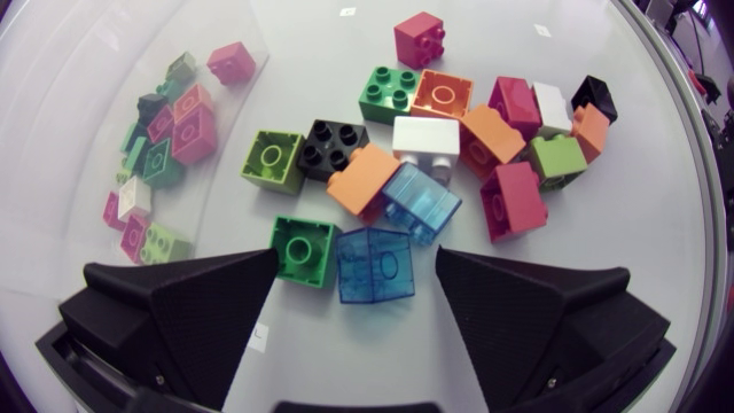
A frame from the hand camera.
<question>What does the translucent blue brick near [373, 250] measure across? Use centimetres.</question>
<answer>3.4 cm.</answer>
<question>Which object, the translucent blue brick near [373, 250] or the magenta brick near [419, 32], has more distance to the camera?</question>
<answer>The magenta brick.</answer>
<question>Estimate depth: the pink brick near [231, 63]. Use centimetres.</question>
<answer>16.3 cm.</answer>
<question>What's the length of the vector from the green duplo brick near [388, 92] to the magenta brick near [419, 32]? Use centimetres.</question>
<answer>5.0 cm.</answer>
